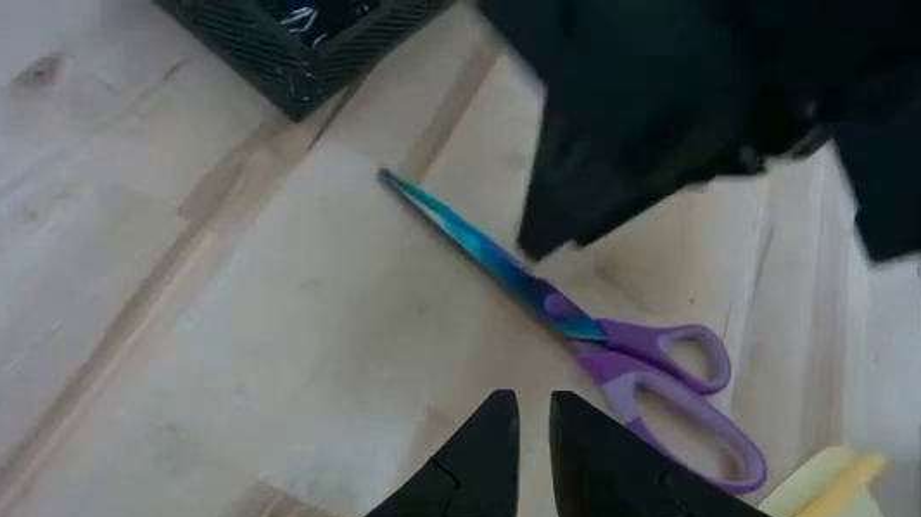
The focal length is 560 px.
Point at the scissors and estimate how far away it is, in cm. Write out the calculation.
Pixel: (621, 348)
Edge pixels: (382, 170), (749, 437)
Apparent size = √((749 − 382)² + (437 − 170)²) = 454 px
True size ≈ 20.7 cm
Distance = focal length × true size ÷ apparent size = 560 × 20.7 ÷ 454 = 25.5 cm
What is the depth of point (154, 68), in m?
0.206
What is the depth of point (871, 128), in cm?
14.8
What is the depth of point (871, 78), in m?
0.136
